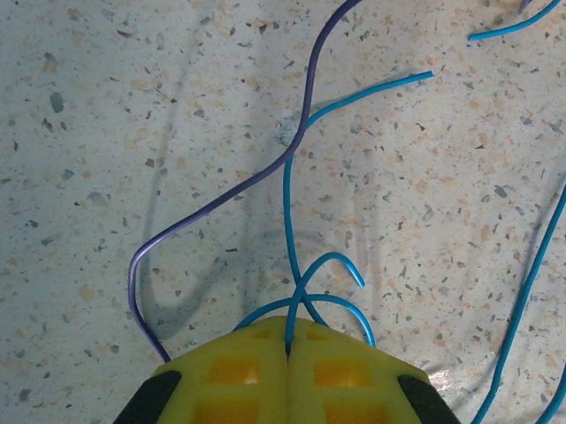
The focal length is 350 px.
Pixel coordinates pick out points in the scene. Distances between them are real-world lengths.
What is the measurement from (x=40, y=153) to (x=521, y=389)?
16.0 cm

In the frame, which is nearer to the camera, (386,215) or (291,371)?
(291,371)

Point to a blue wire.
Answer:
[288,221]

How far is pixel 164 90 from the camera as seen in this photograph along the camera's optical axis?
0.097m

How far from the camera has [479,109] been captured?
0.367 feet

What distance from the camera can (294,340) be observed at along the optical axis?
7.7 cm

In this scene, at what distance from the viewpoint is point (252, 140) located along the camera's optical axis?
3.95 inches

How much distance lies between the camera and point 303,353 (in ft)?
0.234

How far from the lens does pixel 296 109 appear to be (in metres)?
0.103

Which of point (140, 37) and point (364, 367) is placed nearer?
point (364, 367)

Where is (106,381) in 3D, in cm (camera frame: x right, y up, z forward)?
(-4.7, -4.5, 9.1)

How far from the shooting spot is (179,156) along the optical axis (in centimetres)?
9.7

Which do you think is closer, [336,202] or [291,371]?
[291,371]

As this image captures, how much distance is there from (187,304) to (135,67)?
6.8 cm

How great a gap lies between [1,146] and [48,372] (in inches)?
2.40

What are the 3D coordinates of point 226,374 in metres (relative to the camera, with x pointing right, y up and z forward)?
(-0.012, -0.035, 0.074)

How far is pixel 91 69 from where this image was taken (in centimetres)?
9.4

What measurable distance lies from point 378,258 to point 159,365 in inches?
2.73
